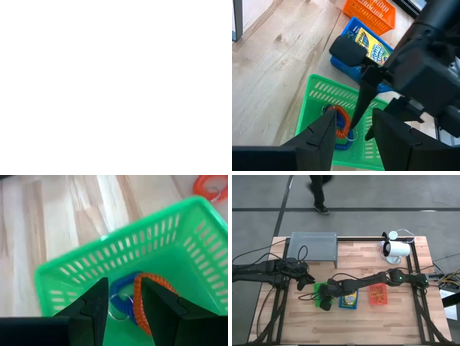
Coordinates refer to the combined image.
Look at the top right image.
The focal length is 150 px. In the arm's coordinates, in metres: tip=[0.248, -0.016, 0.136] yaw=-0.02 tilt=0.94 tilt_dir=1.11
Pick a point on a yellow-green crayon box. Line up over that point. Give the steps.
Yellow-green crayon box: pixel (373, 47)
Where the gripper would land: (297, 140)
Gap right in the image ≈ 0.124 m
Gap up in the image ≈ 0.192 m
Image right, in the arm's axes = (cos(yaw), sin(yaw)) = (cos(-0.02), sin(-0.02)) = (1.000, -0.020)
Image up, in the arm's axes = (-sin(yaw), cos(yaw)) = (0.020, 1.000)
Move = gap right * image right + gap up * image up = 0.124 * (1.000, -0.020) + 0.192 * (0.020, 1.000) = (0.128, 0.190) m
Target = tip + move = (0.248, -0.016) + (0.128, 0.190) = (0.376, 0.174) m
Distance to move = sqrt(0.128^2 + 0.190^2) = 0.229 m
Lined up to begin with (within 0.02 m)? 0.229 >= 0.02, so no
